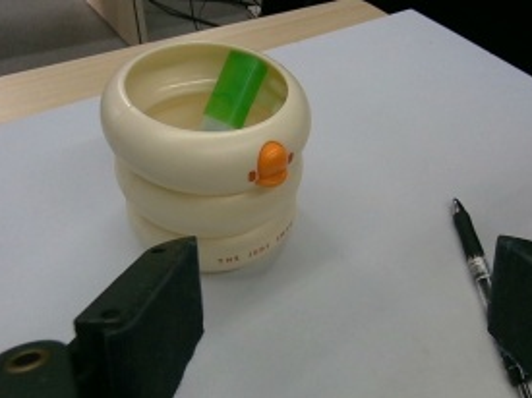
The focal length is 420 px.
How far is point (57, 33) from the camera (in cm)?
164.5
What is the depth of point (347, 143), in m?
0.35
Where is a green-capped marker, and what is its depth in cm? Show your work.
Pixel: (242, 72)
Opposite edges: (214, 86), (252, 102)
Apparent size = √((252 − 214)² + (102 − 86)²) = 41 px
Real size ≈ 2.3 cm
Distance from the camera = focal length × real size / apparent size = 420 × 2.3 / 41 = 23.6 cm
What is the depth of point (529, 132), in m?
0.40
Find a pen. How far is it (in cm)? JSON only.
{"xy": [471, 246], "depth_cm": 28.3}
